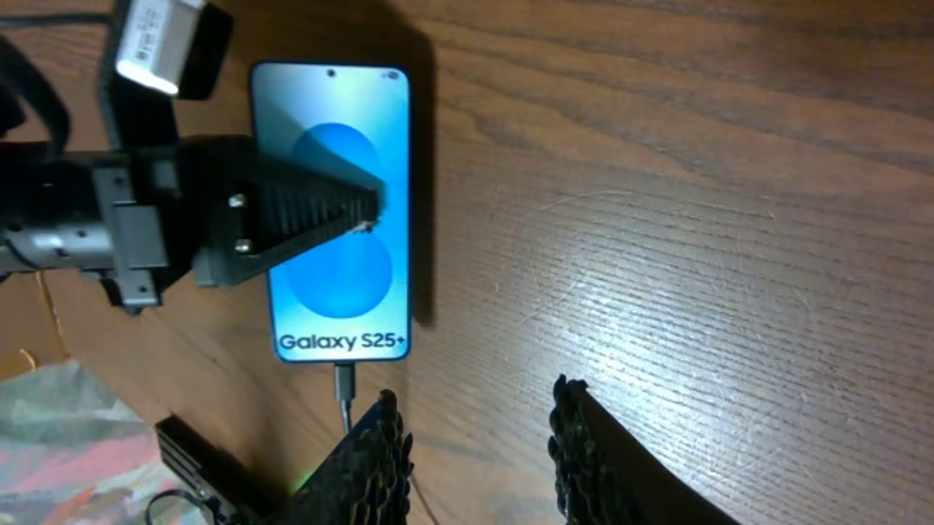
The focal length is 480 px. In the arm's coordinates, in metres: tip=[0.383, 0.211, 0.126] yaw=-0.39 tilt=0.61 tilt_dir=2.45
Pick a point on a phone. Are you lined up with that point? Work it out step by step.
Phone: pixel (332, 115)
Going straight down, the gripper lands at: (639, 276)
Error right in the picture ≈ -0.137 m
Error up in the picture ≈ 0.067 m
Picture right, in the arm's axes = (cos(yaw), sin(yaw)) = (cos(-0.39), sin(-0.39)) = (0.925, -0.380)
Picture up, in the arm's axes = (-sin(yaw), cos(yaw)) = (0.380, 0.925)
Move = error right × picture right + error up × picture up = -0.137 × (0.925, -0.380) + 0.067 × (0.380, 0.925) = (-0.101, 0.114) m
Goal = tip + move = (0.383, 0.211) + (-0.101, 0.114) = (0.282, 0.325) m
Length of the move = √((-0.101)² + 0.114²) = 0.152 m
Lined up (within 0.02 m)? 0.152 ≥ 0.02, so no
